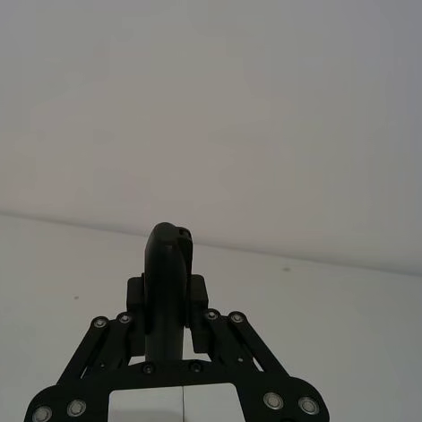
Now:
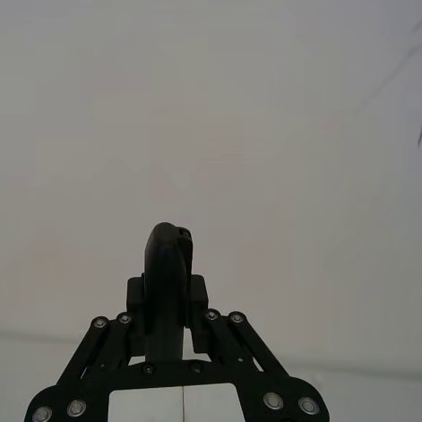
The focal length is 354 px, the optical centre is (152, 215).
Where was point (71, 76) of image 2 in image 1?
out of view
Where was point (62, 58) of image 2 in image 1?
out of view
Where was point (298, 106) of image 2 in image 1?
out of view
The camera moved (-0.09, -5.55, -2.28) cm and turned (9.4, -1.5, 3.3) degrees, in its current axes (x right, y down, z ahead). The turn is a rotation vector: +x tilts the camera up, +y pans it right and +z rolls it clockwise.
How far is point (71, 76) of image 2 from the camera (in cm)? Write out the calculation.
Match in image 1: out of view, so can't triangulate
Depth ≈ 40.0 cm
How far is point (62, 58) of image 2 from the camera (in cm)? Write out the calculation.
Match in image 1: out of view, so can't triangulate
Depth ≈ 39.4 cm
